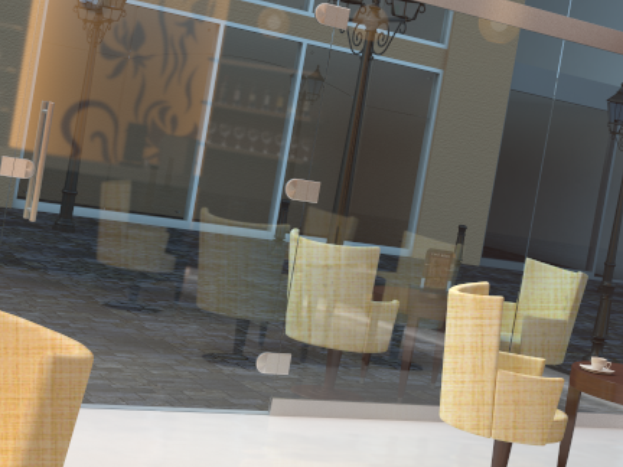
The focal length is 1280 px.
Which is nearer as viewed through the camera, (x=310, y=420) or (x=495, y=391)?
(x=495, y=391)

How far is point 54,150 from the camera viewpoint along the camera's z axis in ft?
21.7

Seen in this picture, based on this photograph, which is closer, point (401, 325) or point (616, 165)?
point (401, 325)

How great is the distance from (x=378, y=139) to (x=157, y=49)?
143 cm

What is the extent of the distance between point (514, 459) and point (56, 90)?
3.20m

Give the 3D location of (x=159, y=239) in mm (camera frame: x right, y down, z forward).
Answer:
(-802, 33, 6931)

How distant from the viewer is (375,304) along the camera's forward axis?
7.62 m

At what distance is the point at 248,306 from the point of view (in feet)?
23.7

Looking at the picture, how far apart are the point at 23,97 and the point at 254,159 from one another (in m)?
1.29

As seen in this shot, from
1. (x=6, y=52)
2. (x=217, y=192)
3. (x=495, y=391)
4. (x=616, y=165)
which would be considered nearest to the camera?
(x=495, y=391)

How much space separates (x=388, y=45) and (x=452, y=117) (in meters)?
0.62

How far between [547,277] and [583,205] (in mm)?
536

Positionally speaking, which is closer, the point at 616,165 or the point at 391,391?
the point at 391,391

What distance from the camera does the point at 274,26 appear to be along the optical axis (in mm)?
7066

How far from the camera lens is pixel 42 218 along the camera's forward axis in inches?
261

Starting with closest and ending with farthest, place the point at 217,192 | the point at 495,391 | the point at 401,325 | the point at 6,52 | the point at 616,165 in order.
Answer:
the point at 495,391, the point at 6,52, the point at 217,192, the point at 401,325, the point at 616,165

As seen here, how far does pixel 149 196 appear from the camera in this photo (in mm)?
6871

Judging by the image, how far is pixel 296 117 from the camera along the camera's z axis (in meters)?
7.20

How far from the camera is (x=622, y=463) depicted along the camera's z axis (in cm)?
753

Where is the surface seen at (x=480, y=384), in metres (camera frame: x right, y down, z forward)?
(0.79, 0.70, 5.95)

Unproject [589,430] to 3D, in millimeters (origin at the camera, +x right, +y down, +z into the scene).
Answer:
(1853, 1318, 8433)

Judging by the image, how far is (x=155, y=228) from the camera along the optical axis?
22.7 feet

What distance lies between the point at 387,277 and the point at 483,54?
149cm
